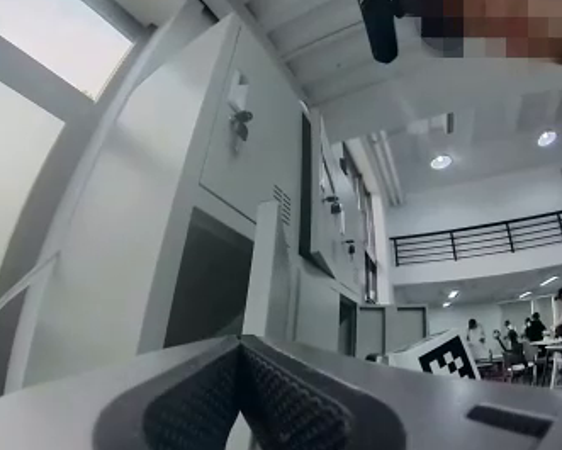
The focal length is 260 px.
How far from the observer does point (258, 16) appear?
1300mm

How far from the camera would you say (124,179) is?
0.38 meters

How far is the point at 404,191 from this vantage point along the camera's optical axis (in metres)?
6.44

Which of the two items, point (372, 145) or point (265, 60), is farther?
point (372, 145)

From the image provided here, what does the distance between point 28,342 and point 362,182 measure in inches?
249.31

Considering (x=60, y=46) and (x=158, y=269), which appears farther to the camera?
(x=60, y=46)

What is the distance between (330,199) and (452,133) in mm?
5426

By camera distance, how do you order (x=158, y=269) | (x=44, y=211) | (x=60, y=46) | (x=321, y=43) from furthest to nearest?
(x=321, y=43) > (x=60, y=46) > (x=44, y=211) > (x=158, y=269)

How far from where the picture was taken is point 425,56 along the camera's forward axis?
1483 millimetres

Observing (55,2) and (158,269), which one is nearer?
(158,269)

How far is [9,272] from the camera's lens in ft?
1.70

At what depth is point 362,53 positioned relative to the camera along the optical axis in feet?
4.97

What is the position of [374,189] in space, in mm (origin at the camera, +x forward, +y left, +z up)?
(6261, -2303, 850)

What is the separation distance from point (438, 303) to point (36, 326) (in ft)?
25.09

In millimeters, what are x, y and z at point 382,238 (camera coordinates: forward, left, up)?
(5982, -2379, -329)

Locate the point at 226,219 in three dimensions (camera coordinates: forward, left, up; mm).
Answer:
(347, 74, 7)

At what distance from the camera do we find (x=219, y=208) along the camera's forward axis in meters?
0.34

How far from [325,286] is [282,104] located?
1.511 ft

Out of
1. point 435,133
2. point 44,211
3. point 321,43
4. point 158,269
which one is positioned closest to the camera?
point 158,269

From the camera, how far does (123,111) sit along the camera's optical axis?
611 mm

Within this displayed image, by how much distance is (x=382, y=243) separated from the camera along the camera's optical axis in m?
5.94

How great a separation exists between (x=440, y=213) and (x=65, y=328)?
23.400 ft

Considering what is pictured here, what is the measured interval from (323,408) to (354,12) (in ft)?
6.00
